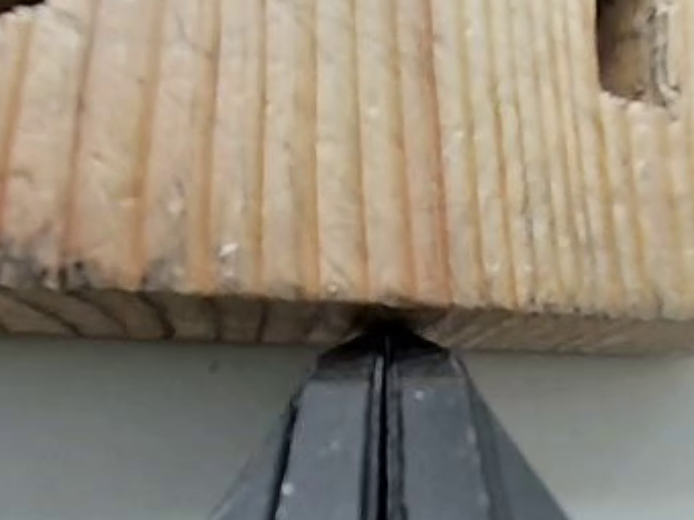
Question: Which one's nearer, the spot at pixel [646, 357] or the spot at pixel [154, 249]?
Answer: spot at pixel [154, 249]

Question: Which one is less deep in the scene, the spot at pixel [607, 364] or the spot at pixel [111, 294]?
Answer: spot at pixel [111, 294]

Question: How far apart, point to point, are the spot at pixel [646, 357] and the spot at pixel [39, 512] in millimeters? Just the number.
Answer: 99

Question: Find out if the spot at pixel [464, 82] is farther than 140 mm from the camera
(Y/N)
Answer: N

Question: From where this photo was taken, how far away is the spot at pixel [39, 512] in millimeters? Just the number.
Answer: 88

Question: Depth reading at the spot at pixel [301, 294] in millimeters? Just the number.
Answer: 78

